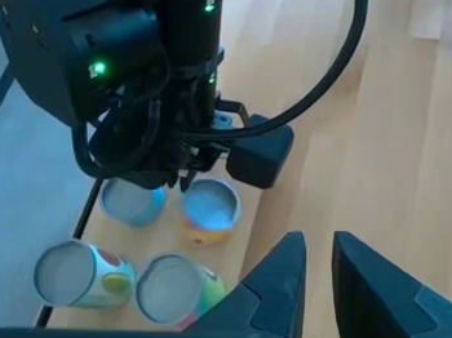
(1) What lateral offset separates the blue-white can seen at (132, 204) from the gripper's fingertips? Answer in a sentence.
Solution: Relative to the jaws, the side-to-side position of the blue-white can seen at (132, 204) is 0.176 m left.
(2) How far is the blue-white can seen at (132, 204) from me, looking through this camera? Answer in a sentence.
Solution: From the look of it, the blue-white can seen at (132, 204) is 0.475 m from the camera.
